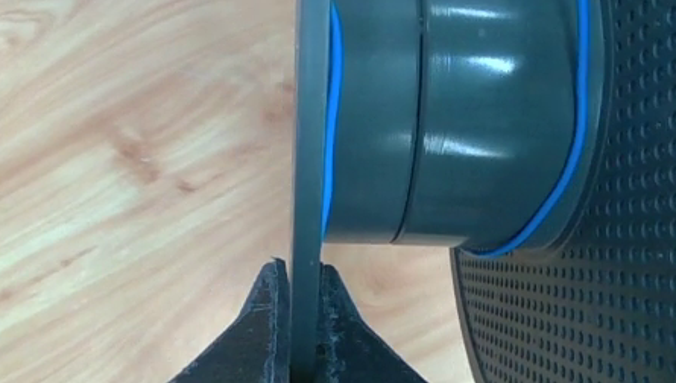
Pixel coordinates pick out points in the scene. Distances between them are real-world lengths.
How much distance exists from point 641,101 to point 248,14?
27.5 cm

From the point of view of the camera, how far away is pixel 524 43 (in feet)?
0.472

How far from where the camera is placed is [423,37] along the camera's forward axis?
0.471 ft

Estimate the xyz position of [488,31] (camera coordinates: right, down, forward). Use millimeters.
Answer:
(32, -35, 144)

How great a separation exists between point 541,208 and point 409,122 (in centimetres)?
3.7

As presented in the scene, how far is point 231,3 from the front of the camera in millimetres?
366

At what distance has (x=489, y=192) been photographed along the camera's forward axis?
5.97 inches

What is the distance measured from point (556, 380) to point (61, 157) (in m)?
0.292

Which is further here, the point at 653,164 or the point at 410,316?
the point at 410,316

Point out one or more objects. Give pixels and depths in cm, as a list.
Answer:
- black spool [450, 85]: 14.3 cm

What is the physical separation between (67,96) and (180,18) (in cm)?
7.6

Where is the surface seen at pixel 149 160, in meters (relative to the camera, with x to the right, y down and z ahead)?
(-0.103, -0.017, 0.356)

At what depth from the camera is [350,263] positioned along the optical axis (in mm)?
354

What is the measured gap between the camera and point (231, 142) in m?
0.358

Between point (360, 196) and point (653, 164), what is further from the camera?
point (360, 196)

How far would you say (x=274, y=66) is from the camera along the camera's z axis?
362 mm

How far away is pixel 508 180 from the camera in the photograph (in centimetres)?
15.0
